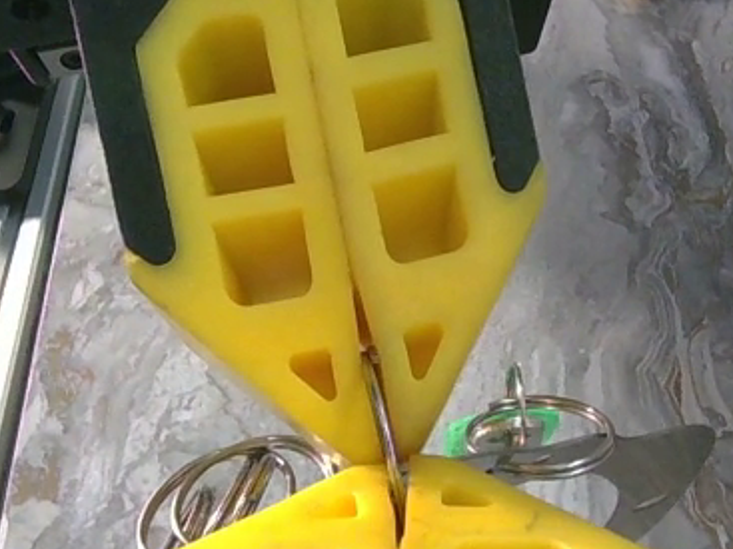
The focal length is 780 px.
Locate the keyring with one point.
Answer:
[380, 432]

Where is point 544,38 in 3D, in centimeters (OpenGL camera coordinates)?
(10.1, 13.4, -43.0)

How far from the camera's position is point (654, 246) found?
1.157ft

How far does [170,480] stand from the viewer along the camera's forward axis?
297 mm

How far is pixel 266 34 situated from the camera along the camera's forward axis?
90 mm

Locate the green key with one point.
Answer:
(498, 432)

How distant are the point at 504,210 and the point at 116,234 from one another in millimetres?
296

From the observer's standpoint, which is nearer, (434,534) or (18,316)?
(434,534)

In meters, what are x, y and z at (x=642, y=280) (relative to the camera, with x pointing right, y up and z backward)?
(0.122, -0.002, -0.343)

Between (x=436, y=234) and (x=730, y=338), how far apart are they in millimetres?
271

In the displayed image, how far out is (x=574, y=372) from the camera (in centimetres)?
32.0

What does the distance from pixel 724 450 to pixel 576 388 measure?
0.195 ft

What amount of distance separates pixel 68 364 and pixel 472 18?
27.6cm

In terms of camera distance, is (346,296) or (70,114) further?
(70,114)

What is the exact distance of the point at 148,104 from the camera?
89 millimetres

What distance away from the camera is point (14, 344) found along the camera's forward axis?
33.0 cm

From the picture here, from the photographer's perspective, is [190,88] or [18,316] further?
[18,316]

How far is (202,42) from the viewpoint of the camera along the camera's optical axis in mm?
91

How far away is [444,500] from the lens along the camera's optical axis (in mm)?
84
